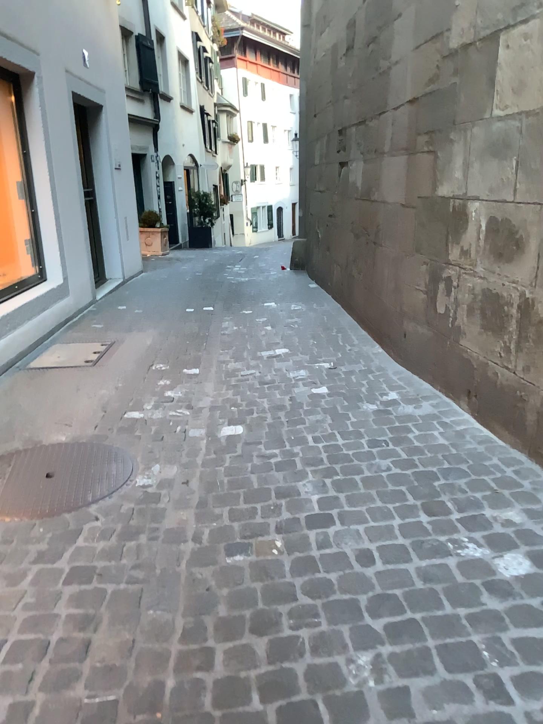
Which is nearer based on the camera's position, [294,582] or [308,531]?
[294,582]

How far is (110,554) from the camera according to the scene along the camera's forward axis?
2043 millimetres

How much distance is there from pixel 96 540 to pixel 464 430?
1.67 m

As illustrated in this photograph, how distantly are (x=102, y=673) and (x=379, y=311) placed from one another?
3.27 meters

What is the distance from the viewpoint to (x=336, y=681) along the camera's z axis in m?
1.48

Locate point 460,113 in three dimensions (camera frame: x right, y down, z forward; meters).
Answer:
(0.92, -1.17, 2.93)

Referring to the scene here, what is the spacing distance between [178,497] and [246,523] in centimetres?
35

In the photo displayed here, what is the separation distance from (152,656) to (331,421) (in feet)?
5.26

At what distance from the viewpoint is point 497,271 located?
267 cm

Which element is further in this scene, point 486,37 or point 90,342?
point 90,342

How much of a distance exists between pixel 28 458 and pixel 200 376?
1.31 meters

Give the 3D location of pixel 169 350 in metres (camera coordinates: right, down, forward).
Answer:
(-0.74, -0.02, 4.42)

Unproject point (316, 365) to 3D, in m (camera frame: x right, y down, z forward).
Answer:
(0.30, 0.07, 3.91)

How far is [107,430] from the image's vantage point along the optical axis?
309 centimetres

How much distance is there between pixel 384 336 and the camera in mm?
4250

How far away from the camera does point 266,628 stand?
1672mm

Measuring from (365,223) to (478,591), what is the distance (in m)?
3.45

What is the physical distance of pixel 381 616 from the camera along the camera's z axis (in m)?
1.68

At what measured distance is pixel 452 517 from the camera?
2.11m

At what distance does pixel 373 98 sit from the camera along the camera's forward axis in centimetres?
439

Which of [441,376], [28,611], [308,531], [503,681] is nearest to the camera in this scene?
[503,681]

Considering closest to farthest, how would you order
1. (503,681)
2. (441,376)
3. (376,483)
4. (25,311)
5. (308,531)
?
(503,681)
(308,531)
(376,483)
(441,376)
(25,311)
